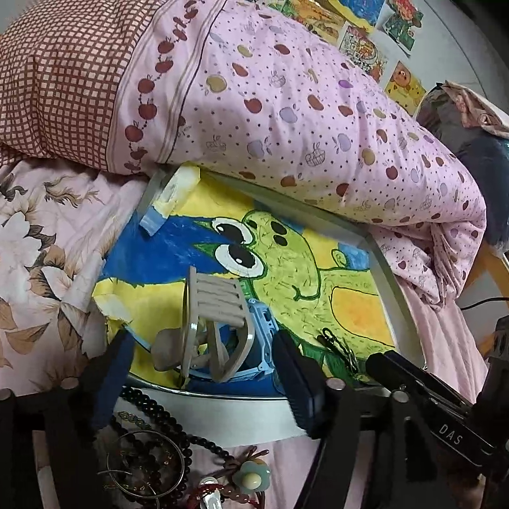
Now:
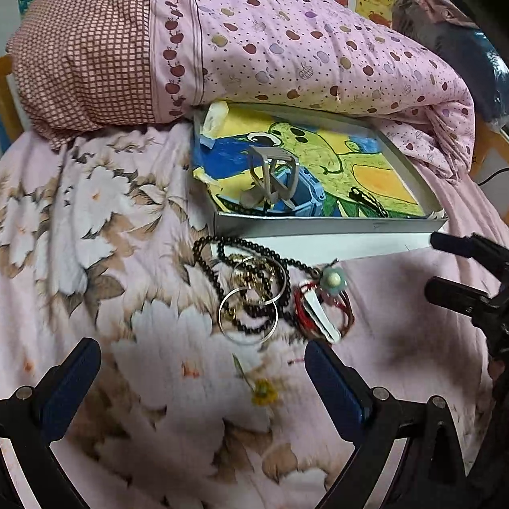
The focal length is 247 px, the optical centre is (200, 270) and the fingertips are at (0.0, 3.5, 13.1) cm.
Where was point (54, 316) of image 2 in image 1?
out of view
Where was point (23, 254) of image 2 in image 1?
out of view
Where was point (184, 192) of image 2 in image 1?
[87, 300]
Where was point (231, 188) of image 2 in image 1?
[157, 304]
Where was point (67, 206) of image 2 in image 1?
out of view
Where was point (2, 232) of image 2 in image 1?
out of view
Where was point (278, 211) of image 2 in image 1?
[201, 375]
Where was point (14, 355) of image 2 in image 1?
out of view
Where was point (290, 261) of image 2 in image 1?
[200, 441]
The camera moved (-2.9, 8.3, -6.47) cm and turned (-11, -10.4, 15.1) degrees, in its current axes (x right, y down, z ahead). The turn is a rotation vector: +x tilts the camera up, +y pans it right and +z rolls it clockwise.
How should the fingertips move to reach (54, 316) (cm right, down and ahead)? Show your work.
Same point in image 1: out of view, so can't triangulate
Depth ≈ 16.2 cm
Right of the camera ≈ -11.1 cm
Down from the camera ≈ 3.5 cm
From the fingertips = (right, down, depth) − fingertips = (-11.1, 3.5, 16.2) − (0.0, 3.5, 13.1) = (-11.1, 0.0, 3.1) cm
Between the fingers? no
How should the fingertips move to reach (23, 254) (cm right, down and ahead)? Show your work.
Same point in image 1: out of view, so can't triangulate
Depth ≈ 19.5 cm
Right of the camera ≈ -17.2 cm
Down from the camera ≈ -1.6 cm
From the fingertips = (right, down, depth) − fingertips = (-17.2, -1.6, 19.5) − (0.0, 3.5, 13.1) = (-17.2, -5.1, 6.4) cm
Between the fingers? no
